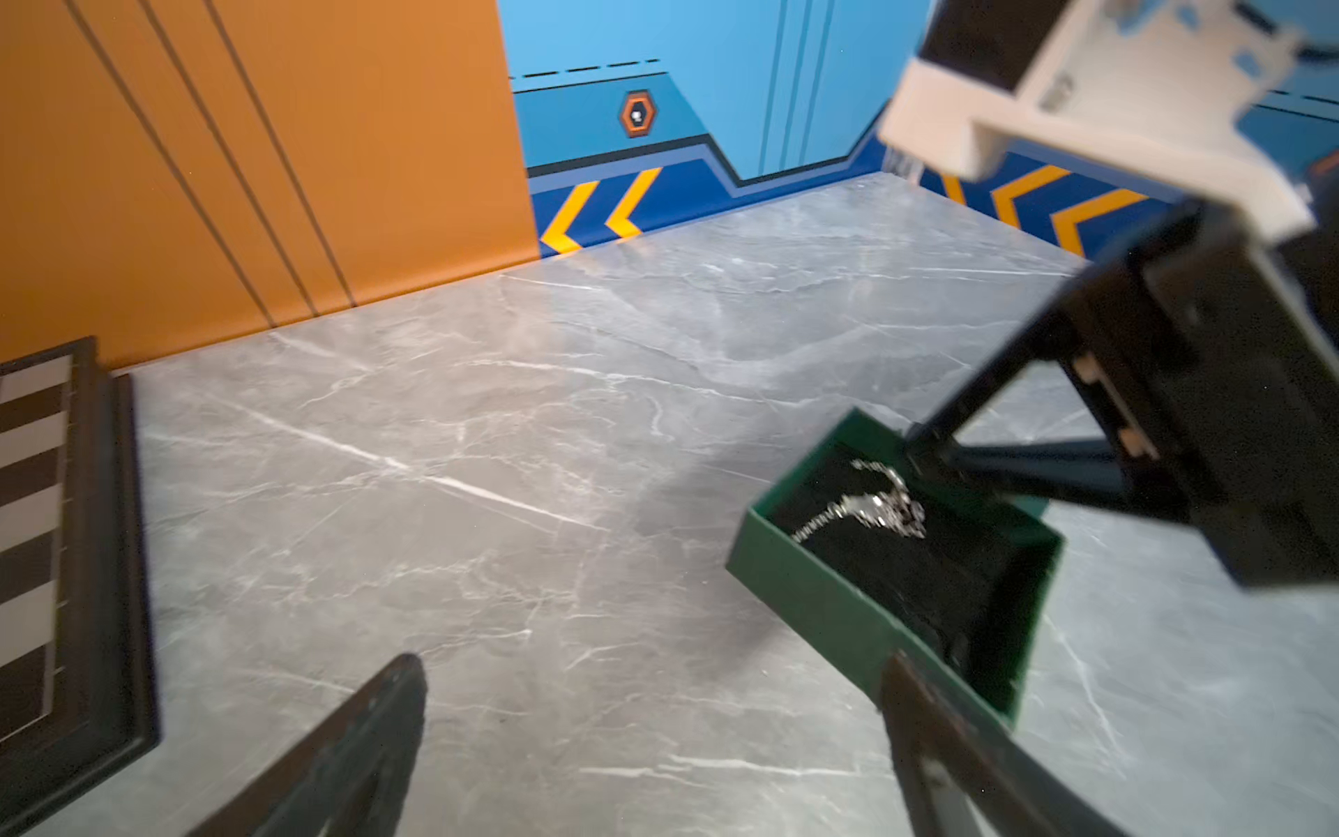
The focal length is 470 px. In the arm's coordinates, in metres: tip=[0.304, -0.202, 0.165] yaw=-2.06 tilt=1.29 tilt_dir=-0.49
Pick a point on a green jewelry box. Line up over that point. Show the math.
Green jewelry box: pixel (844, 623)
Going straight down, the gripper lands at: (646, 820)
Gap right in the image ≈ 0.060 m
Gap up in the image ≈ 0.028 m
Image right, in the arm's axes = (cos(yaw), sin(yaw)) = (cos(-2.06), sin(-2.06)) = (-0.470, -0.883)
Image up, in the arm's axes = (-sin(yaw), cos(yaw)) = (0.883, -0.470)
Move = gap right × image right + gap up × image up = 0.060 × (-0.470, -0.883) + 0.028 × (0.883, -0.470) = (-0.003, -0.066) m
New position = tip + move = (0.304, -0.202) + (-0.003, -0.066) = (0.301, -0.268) m
Distance to move = √((-0.003)² + (-0.066)²) = 0.066 m
Lined up to begin with (within 0.02 m)? 0.066 ≥ 0.02, so no
